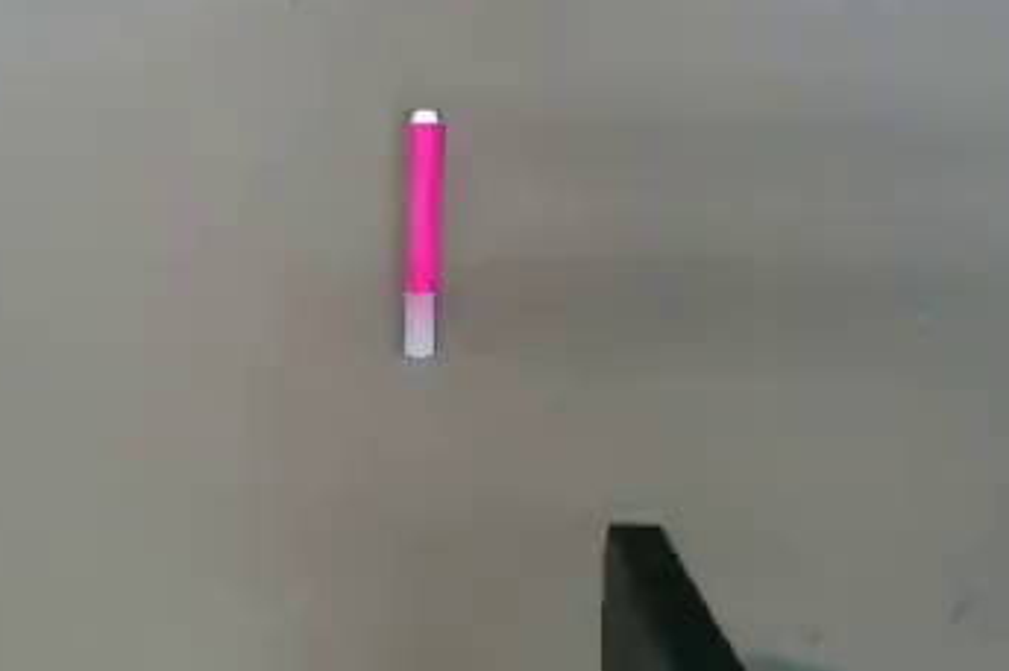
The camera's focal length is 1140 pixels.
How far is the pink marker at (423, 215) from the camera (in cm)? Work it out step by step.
Real size ≈ 13.3 cm
Edge pixels: (423, 109), (423, 356)
Apparent size = 356 - 109 = 247 px
Distance = focal length · real size / apparent size = 1140 · 13.3 / 247 = 61.4 cm
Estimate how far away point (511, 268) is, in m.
0.615
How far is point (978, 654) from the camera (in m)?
0.652
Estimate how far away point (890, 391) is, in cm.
62.9
